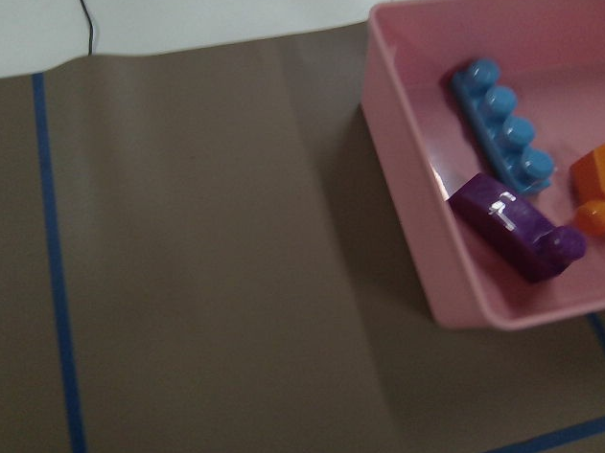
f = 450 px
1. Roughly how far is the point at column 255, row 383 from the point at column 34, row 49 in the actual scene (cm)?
36.5 centimetres
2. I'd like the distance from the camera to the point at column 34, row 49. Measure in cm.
41.5 centimetres
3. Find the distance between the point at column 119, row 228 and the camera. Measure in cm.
35.6 centimetres
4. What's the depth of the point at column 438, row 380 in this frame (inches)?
13.0 inches
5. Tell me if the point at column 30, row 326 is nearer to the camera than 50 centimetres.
Yes
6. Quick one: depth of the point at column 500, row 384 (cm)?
33.1 centimetres
